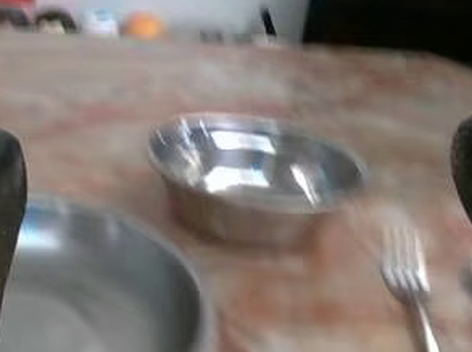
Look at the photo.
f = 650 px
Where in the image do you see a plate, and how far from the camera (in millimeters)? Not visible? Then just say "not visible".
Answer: (x=68, y=339), 286 mm
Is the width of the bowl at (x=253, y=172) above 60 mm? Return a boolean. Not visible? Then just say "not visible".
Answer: true
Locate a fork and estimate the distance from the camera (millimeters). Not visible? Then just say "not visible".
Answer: (x=421, y=323), 319 mm
